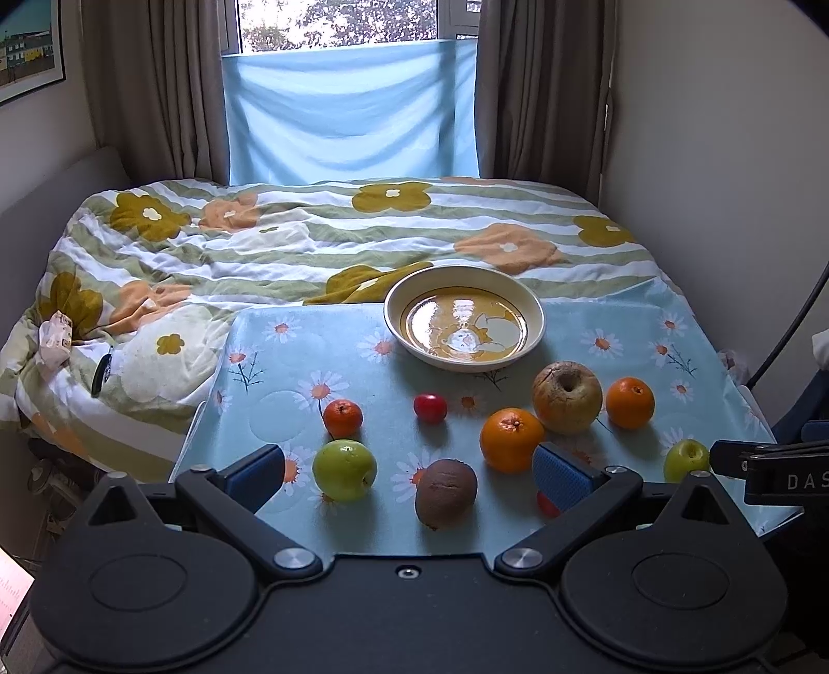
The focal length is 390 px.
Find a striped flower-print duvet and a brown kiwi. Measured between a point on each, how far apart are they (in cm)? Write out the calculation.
Striped flower-print duvet: at (311, 239), depth ≈ 104.9 cm
Brown kiwi: at (446, 493), depth ≈ 29.6 cm
Gap across the image ≈ 54.7 cm
Depth gap = 104.9 - 29.6 = 75.3 cm
Total distance = sqrt(gap across the image^2 + depth gap^2) = sqrt(54.7^2 + 75.3^2) = 93.1 cm
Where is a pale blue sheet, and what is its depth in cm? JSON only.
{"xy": [353, 109], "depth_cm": 139.2}
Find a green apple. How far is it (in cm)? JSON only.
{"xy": [345, 469], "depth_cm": 30.3}
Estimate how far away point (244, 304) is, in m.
0.857
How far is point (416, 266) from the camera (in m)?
0.895
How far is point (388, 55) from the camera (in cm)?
123.2
